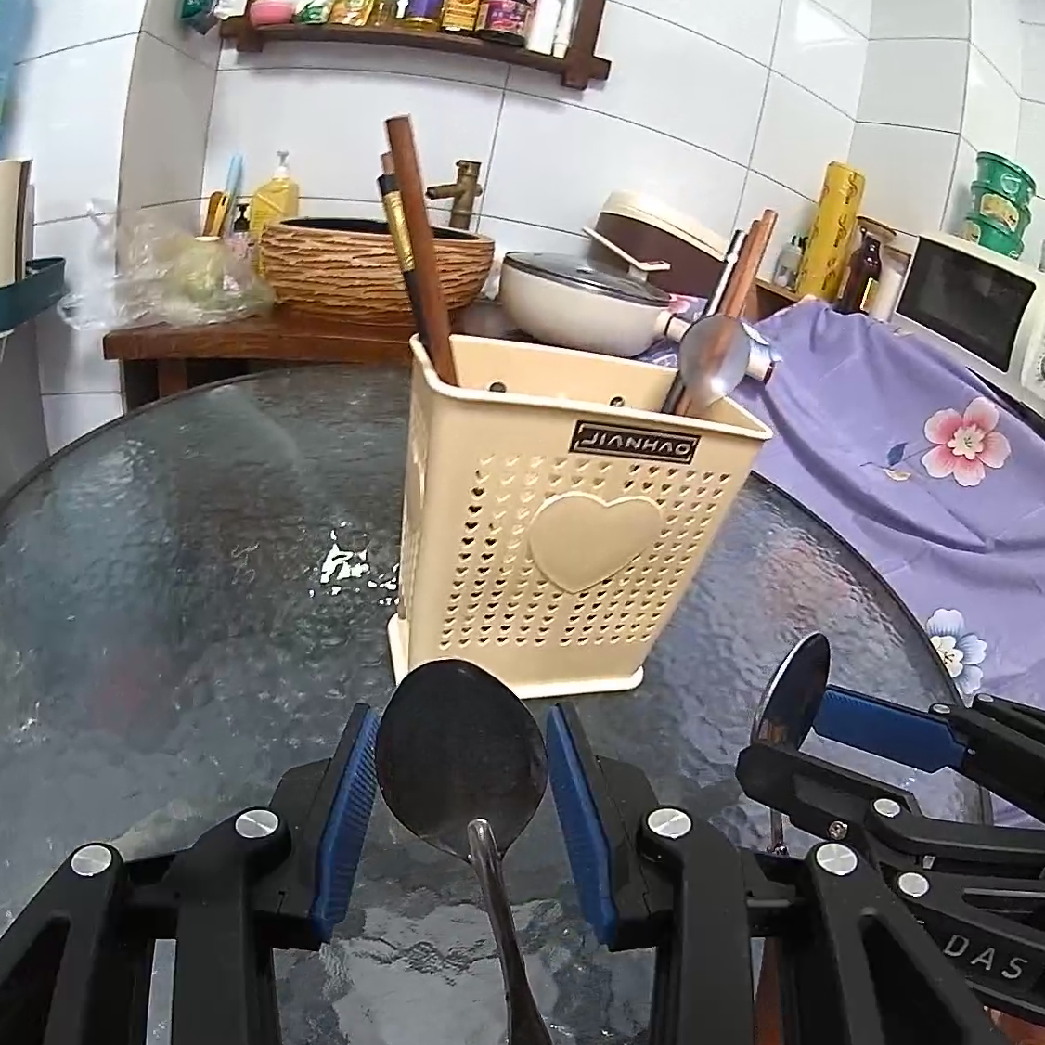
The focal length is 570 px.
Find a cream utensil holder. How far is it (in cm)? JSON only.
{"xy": [562, 512], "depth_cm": 21.0}
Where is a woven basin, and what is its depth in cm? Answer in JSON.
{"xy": [326, 265], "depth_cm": 70.6}
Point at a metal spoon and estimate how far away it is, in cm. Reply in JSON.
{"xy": [459, 751], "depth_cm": 11.0}
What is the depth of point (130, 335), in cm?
67.3
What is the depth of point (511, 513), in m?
0.206
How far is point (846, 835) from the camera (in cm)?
10.2
